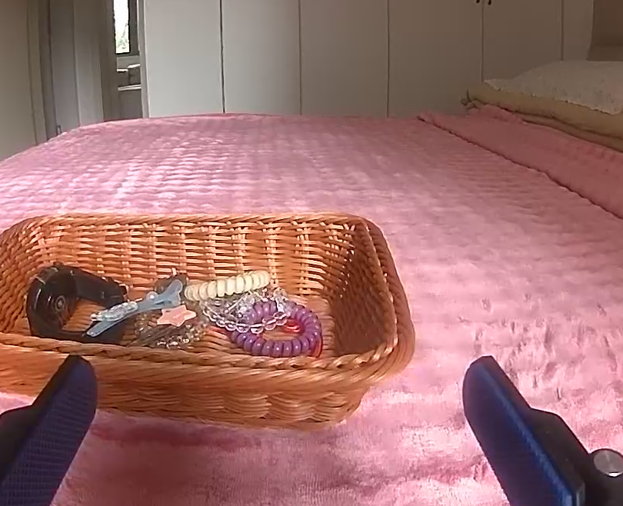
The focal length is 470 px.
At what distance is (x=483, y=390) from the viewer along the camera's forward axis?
0.104m

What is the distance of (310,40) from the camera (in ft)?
6.555

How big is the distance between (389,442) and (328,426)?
33 mm

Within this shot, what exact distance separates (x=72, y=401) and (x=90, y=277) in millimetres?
222

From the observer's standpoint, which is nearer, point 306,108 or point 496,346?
point 496,346

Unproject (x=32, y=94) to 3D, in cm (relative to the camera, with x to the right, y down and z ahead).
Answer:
(-177.3, -100.5, 253.1)

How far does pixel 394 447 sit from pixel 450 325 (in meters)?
0.129

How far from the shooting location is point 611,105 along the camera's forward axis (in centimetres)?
84.9

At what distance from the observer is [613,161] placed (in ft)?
2.449

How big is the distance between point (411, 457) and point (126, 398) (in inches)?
5.79

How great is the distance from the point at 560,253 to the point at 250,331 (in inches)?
13.89

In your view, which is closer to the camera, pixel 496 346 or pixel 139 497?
pixel 139 497

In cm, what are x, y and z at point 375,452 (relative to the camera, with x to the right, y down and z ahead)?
(3.3, 10.0, 22.2)

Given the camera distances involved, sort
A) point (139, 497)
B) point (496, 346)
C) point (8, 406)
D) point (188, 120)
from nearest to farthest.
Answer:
point (139, 497)
point (8, 406)
point (496, 346)
point (188, 120)

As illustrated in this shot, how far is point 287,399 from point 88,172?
26.51 inches

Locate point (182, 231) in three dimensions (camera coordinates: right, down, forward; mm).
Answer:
(-100, -17, 359)

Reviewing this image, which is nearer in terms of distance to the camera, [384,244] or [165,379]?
[165,379]

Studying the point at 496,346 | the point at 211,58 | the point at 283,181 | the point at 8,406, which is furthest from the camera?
the point at 211,58

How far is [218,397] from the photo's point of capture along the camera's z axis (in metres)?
0.216

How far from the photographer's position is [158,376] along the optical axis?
7.43 inches

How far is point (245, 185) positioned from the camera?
2.156 feet

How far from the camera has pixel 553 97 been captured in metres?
1.095

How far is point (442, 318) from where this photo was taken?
1.110 feet
